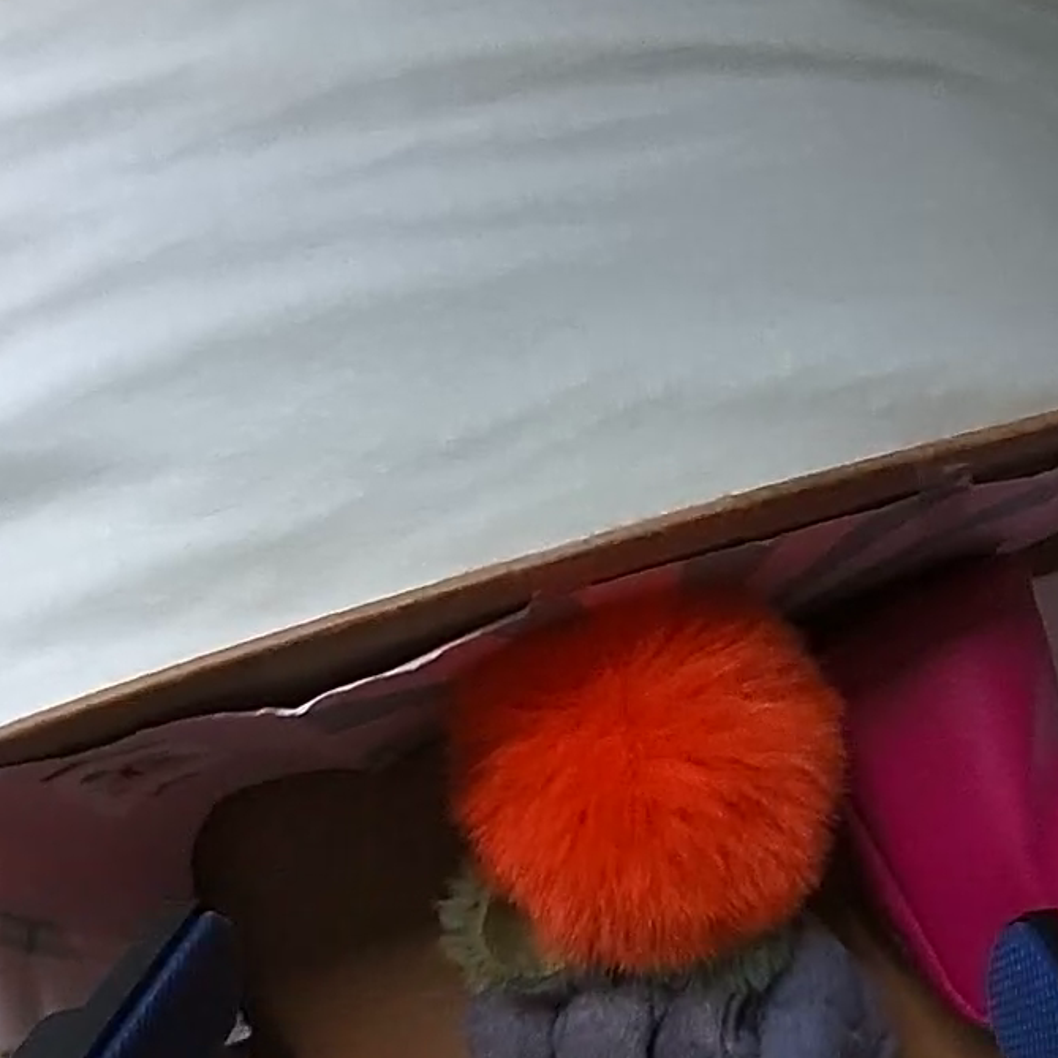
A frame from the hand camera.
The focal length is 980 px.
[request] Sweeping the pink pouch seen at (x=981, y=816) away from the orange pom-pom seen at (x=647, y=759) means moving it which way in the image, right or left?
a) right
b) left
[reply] a
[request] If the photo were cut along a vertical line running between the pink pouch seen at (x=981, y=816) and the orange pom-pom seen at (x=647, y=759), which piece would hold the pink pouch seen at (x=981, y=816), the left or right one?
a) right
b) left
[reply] a
